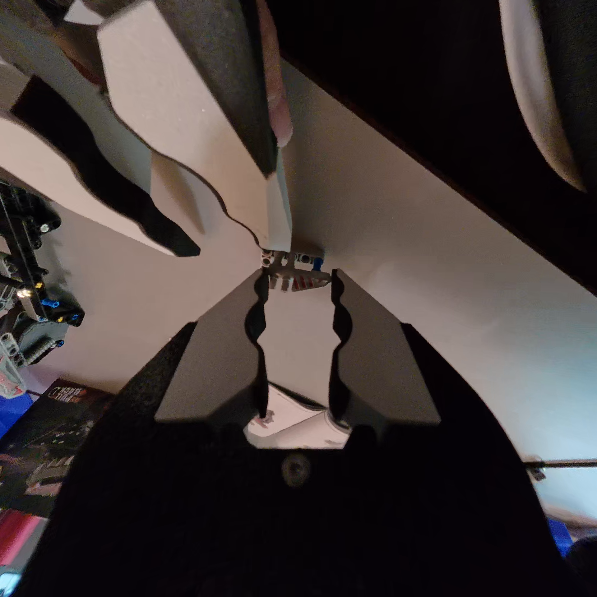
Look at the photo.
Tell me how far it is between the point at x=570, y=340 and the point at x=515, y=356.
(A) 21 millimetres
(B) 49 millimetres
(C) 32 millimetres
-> (C) 32 millimetres
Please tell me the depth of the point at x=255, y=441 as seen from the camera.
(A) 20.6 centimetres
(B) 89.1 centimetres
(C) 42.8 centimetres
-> (C) 42.8 centimetres
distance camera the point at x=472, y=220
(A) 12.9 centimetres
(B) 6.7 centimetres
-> (A) 12.9 centimetres
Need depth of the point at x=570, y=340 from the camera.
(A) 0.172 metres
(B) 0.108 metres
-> (A) 0.172 metres
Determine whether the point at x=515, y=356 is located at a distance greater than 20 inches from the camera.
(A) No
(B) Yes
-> (A) No
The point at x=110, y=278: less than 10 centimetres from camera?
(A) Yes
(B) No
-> (B) No
